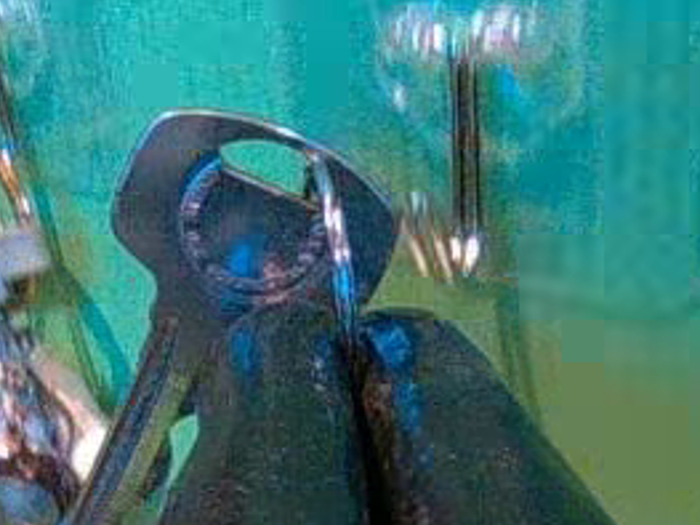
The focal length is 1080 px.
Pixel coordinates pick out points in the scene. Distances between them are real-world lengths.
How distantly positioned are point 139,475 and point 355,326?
0.101 feet

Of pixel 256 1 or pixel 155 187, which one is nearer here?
pixel 155 187

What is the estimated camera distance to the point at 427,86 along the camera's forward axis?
122 mm

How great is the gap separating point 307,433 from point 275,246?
0.037 m

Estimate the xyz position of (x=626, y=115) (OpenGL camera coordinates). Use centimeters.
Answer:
(2.7, 1.5, -10.9)

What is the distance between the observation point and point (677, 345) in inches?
4.52

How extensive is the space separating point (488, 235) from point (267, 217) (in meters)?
0.028

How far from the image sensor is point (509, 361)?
0.130 m

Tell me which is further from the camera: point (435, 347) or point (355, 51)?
point (355, 51)

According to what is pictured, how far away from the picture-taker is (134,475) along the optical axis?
116 millimetres

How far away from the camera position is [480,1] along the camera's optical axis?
0.375 ft

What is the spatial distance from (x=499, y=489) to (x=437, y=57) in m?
0.060

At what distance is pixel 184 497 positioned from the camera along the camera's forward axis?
0.073 metres

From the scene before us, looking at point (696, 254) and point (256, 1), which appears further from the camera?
point (256, 1)

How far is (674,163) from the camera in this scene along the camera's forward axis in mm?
107

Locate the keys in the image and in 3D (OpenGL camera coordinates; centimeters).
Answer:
(208,235), at (-1.5, 0.3, -11.1)

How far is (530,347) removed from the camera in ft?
0.418

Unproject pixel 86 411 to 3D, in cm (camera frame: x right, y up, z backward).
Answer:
(-4.7, -2.7, -18.5)
